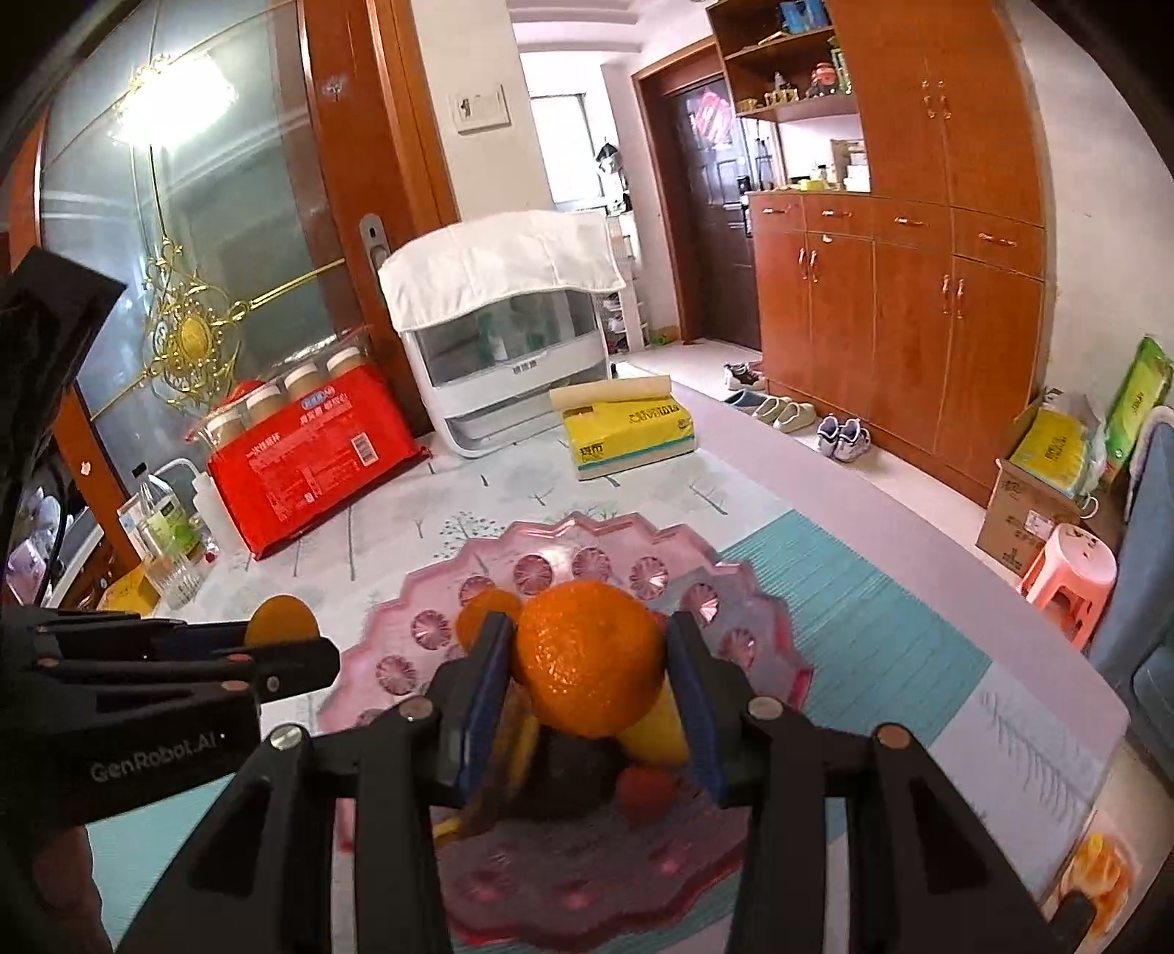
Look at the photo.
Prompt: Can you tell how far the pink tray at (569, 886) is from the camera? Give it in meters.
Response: ~0.149 m

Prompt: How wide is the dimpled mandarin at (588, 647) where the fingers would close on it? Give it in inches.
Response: ~1.4 in

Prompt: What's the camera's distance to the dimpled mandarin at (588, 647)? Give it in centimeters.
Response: ~10.0 cm

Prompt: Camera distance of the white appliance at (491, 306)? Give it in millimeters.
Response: ~509 mm

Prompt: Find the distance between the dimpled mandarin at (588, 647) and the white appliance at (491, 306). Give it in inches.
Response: ~20.1 in

